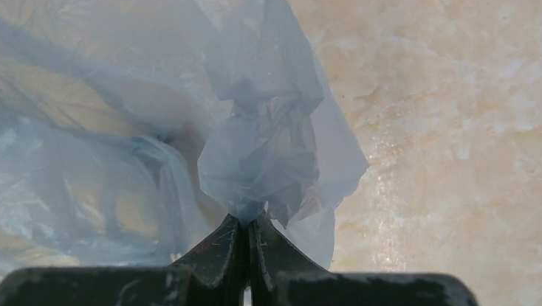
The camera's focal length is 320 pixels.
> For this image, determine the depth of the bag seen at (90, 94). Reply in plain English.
The camera is separated from the bag seen at (90, 94) by 328 mm.
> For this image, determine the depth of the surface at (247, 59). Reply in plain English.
The camera is separated from the surface at (247, 59) by 311 mm.
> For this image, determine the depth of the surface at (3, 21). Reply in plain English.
The camera is separated from the surface at (3, 21) by 319 mm.
